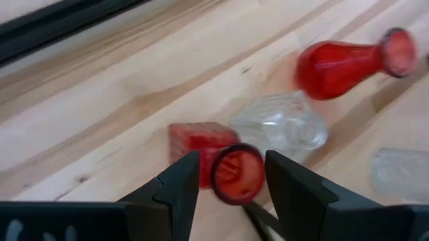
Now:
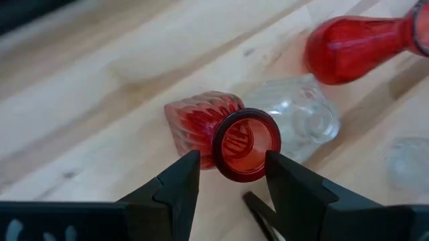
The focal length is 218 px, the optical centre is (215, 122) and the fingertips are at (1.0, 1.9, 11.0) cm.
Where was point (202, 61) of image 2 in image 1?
[205, 77]
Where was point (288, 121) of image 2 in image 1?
[281, 131]
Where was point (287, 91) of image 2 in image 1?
[280, 105]
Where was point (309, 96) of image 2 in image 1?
[299, 109]
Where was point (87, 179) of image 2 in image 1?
[96, 185]
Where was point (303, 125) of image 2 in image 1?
[294, 134]
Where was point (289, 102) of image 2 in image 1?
[281, 114]
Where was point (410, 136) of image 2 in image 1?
[390, 146]
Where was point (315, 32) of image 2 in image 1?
[304, 54]
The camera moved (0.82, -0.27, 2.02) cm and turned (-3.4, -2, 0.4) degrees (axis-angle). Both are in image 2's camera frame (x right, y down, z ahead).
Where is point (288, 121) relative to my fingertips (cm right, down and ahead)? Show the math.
Same point in image 1: (281, 131)
Lens distortion: small
With the camera's turn undone = (281, 131) rotated by (3.4, 2, -0.4) degrees = (289, 118)
Parallax in y = 118 − 121 = -3 px, too small to triangulate
Depth by eye ≈ 15.4 cm
Right of the camera = (x − centre x) × depth / focal length = (288 − 215) × 15.4 / 218 = 5.2 cm
Down from the camera = (y − centre y) × depth / focal length = (121 − 122) × 15.4 / 218 = -0.1 cm
From the fingertips = (right, down, depth) − fingertips = (5.2, -0.1, 15.4) − (1.0, 1.9, 11.0) = (4.2, -2.0, 4.4) cm
Between the fingers? no
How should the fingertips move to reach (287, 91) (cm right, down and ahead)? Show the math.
Same point in image 1: (280, 105)
Lens distortion: small
With the camera's turn undone = (280, 105) rotated by (3.4, 2, -0.4) degrees = (289, 91)
Parallax in x = 289 − 287 = 2 px, too small to triangulate
Depth by eye ≈ 16.3 cm
Right of the camera = (x − centre x) × depth / focal length = (287 − 215) × 16.3 / 218 = 5.4 cm
Down from the camera = (y − centre y) × depth / focal length = (91 − 122) × 16.3 / 218 = -2.3 cm
From the fingertips = (right, down, depth) − fingertips = (5.4, -2.3, 16.3) − (1.0, 1.9, 11.0) = (4.4, -4.2, 5.3) cm
Between the fingers? no
